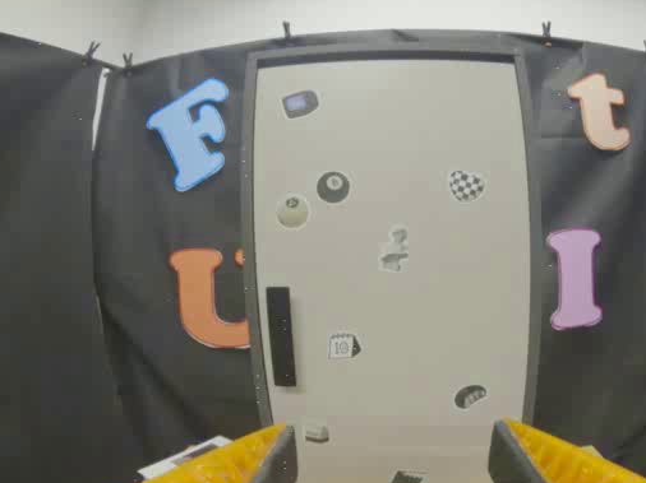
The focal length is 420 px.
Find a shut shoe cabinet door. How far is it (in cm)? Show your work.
Pixel: (393, 288)
Opposite edges: (255, 296), (531, 287)
Span in pixels = √((531 − 255)² + (296 − 287)²) = 276 px
Physical span ≈ 36.3 cm
Depth = focal length × physical span / span in pixels = 420 × 36.3 / 276 = 55.2 cm
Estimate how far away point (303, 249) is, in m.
0.524
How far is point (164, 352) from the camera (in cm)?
109.3
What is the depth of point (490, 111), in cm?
50.6
